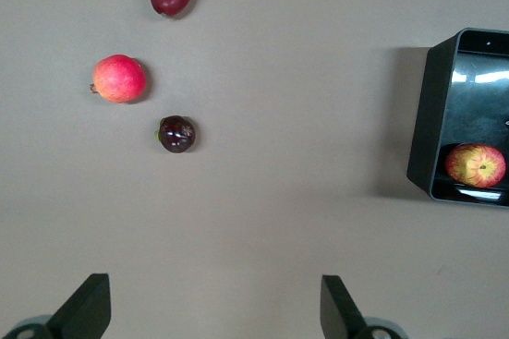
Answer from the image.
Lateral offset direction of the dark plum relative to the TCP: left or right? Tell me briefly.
Left.
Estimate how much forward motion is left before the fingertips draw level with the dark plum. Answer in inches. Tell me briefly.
Around 16.1 inches forward.
